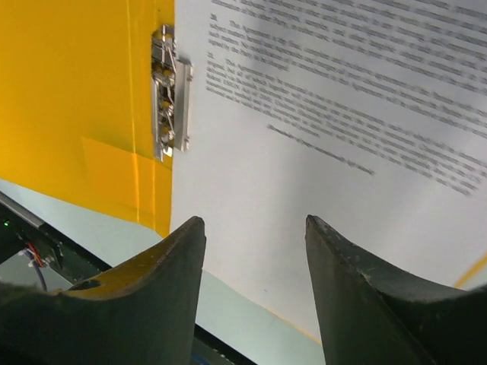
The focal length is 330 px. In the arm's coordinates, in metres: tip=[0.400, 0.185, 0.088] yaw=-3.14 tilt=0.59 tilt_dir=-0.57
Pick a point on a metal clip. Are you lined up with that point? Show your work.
Metal clip: at (171, 95)
Going straight down, the gripper lands at: (309, 159)
Offset right in the image ≈ -0.101 m
Offset up in the image ≈ 0.024 m
Image right, in the arm's axes = (cos(yaw), sin(yaw)) = (cos(-3.14), sin(-3.14)) = (-1.000, -0.002)
Image up, in the arm's axes = (-sin(yaw), cos(yaw)) = (0.002, -1.000)
Move = offset right * image right + offset up * image up = -0.101 * (-1.000, -0.002) + 0.024 * (0.002, -1.000) = (0.101, -0.024) m
Target = tip + move = (0.400, 0.185) + (0.101, -0.024) = (0.501, 0.161) m
Distance to move = sqrt(0.101^2 + (-0.024)^2) = 0.104 m
Lined up (within 0.02 m)? 0.104 >= 0.02, so no
